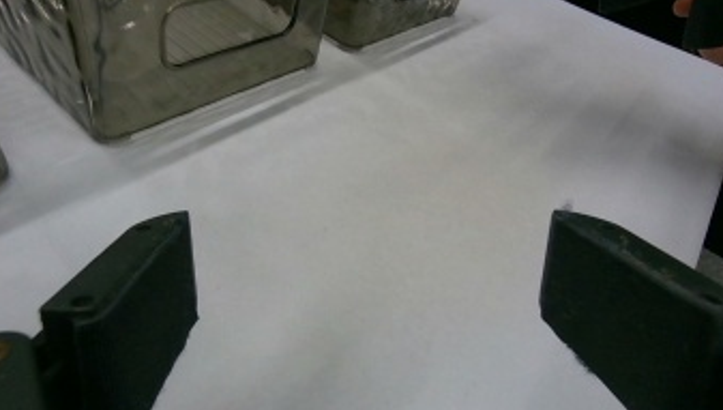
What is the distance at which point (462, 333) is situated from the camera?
190 millimetres

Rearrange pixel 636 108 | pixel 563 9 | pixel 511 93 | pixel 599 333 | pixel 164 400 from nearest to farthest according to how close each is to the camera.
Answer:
1. pixel 599 333
2. pixel 164 400
3. pixel 511 93
4. pixel 636 108
5. pixel 563 9

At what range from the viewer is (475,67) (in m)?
0.359

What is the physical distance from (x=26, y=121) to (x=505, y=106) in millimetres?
285

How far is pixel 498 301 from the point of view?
20.6 centimetres

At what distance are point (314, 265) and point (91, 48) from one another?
12.4 cm

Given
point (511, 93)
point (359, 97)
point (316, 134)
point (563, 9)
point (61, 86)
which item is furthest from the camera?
point (563, 9)

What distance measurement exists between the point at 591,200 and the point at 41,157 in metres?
0.285

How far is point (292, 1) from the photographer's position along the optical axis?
0.818 feet

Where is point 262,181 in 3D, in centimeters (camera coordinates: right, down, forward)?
(-4.8, -1.1, 22.2)

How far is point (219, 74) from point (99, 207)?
0.092 m

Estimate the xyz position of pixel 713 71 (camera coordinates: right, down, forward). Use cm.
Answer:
(33.7, -12.8, 46.5)

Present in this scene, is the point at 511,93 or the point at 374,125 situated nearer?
the point at 374,125

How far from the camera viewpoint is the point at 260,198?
21.4cm

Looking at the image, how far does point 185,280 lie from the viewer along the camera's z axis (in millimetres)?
91

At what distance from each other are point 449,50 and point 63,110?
0.272m

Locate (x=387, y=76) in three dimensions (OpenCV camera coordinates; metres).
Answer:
(0.017, -0.088, 0.318)

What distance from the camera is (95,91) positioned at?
191mm

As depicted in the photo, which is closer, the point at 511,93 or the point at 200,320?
the point at 200,320

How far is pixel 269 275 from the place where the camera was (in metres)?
0.186

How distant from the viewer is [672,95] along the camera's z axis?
0.405m

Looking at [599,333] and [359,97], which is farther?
[359,97]
